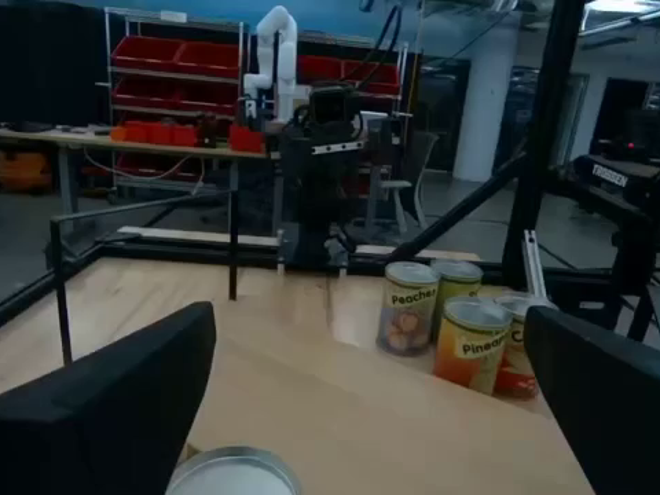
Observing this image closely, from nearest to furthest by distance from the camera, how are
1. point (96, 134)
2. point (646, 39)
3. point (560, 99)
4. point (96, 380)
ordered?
point (96, 380)
point (560, 99)
point (96, 134)
point (646, 39)

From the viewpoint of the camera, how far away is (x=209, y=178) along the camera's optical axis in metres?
3.478

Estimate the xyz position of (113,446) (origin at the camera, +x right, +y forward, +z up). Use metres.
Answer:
(-0.032, 0.065, -0.029)

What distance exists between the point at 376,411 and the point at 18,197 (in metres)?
5.015

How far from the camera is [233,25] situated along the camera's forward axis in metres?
3.783

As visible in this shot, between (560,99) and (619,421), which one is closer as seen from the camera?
(619,421)

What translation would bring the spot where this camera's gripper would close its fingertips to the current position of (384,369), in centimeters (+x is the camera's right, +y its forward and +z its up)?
(4.0, 31.9, -9.8)

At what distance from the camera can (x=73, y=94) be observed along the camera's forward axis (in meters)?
3.628

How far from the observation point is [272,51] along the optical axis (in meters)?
2.642

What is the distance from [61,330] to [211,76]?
138.46 inches

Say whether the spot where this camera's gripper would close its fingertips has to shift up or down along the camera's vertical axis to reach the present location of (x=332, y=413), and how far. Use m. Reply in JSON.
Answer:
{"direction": "down", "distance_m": 0.114}

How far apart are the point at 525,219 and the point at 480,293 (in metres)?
0.148

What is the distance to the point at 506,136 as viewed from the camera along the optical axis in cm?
523.2

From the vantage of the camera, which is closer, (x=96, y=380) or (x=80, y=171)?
(x=96, y=380)

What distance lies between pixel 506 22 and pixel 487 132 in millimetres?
1219

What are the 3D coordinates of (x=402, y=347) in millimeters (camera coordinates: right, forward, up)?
(89, 544, -123)

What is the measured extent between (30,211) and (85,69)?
4.343 ft

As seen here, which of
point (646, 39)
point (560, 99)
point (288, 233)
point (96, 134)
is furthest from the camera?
point (646, 39)

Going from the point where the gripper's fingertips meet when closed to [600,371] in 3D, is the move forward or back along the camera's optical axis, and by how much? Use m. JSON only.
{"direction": "back", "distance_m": 0.028}

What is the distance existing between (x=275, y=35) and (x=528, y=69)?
3.702m

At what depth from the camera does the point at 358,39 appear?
443.6 cm

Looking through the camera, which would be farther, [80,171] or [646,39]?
[646,39]

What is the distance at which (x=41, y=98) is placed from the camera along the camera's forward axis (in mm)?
3573

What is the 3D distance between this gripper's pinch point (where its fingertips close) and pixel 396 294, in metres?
0.430

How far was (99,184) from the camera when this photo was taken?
11.865 ft

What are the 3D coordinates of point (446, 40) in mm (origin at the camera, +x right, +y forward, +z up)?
(1332, 5064, 2368)

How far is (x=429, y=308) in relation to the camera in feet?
1.772
